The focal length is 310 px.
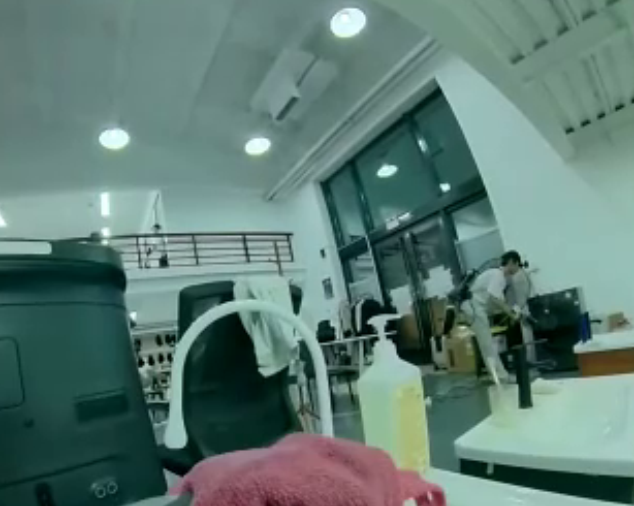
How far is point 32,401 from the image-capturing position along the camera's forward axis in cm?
33.3

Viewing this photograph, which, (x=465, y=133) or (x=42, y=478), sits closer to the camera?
(x=42, y=478)

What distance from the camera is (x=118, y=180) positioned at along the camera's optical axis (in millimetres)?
5306

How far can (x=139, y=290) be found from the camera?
469.1cm

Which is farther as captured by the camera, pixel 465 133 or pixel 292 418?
pixel 465 133

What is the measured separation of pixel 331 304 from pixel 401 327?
1.535 metres

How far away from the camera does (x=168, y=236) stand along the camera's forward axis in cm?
550.5

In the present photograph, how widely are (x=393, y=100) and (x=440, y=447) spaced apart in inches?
220.52

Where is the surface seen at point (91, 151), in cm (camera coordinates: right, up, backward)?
(-383.8, 210.0, -476.9)

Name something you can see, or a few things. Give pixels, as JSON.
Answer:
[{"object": "cloth", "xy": [286, 478]}]

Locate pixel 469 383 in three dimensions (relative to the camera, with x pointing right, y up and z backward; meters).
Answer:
(2.028, -1.511, -3.821)

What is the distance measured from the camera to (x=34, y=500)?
10.18 inches

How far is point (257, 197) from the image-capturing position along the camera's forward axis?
7514 mm

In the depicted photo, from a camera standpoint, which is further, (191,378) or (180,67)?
(180,67)

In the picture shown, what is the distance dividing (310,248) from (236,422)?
6.399m

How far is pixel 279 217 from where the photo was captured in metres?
7.716

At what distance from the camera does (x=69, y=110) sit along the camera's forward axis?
3966mm

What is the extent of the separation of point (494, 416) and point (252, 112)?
6.352 meters
